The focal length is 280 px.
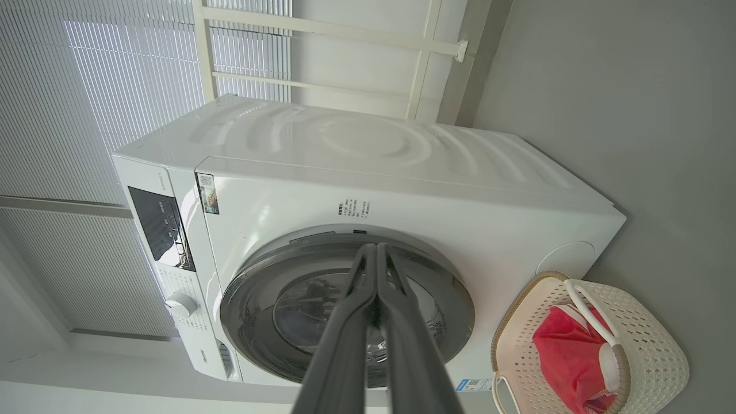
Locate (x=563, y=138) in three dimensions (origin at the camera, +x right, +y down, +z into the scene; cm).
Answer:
(46.3, -15.5, 63.6)

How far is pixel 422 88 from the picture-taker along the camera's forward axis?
3.822 ft

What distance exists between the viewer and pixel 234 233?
0.448m

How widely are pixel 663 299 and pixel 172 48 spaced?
159.3 cm

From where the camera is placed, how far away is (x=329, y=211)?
1.398ft

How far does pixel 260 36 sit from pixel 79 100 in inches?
34.48

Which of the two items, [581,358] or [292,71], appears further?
[292,71]

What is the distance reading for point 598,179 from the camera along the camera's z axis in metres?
0.522

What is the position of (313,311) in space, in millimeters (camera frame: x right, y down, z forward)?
(-103, 218, 576)

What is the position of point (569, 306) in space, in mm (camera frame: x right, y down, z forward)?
(356, 174, 472)

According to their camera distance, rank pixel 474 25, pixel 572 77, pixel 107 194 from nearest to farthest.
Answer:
pixel 572 77 → pixel 474 25 → pixel 107 194

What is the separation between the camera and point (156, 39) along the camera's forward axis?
3.538ft

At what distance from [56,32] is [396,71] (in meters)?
1.363

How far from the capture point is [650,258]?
414mm

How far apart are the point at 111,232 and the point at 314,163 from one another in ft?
5.649

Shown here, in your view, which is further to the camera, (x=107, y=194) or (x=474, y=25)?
(x=107, y=194)

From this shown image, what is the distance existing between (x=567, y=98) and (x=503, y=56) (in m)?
0.402

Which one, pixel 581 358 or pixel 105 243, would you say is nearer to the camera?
pixel 581 358

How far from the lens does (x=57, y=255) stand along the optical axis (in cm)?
161.2

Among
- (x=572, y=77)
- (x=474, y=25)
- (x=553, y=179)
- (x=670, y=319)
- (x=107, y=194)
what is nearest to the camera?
(x=670, y=319)

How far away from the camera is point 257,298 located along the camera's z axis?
0.486 m

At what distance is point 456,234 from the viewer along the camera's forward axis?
449 mm

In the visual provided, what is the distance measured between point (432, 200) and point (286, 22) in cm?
92.1
